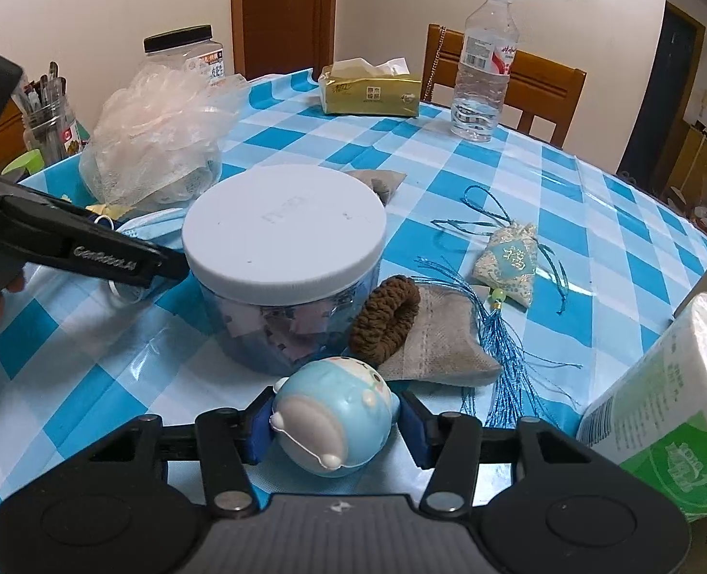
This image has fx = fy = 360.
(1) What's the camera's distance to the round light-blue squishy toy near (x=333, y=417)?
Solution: 11.3 cm
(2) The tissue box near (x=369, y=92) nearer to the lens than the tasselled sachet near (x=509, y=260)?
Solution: no
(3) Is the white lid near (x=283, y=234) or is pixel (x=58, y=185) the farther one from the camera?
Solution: pixel (x=58, y=185)
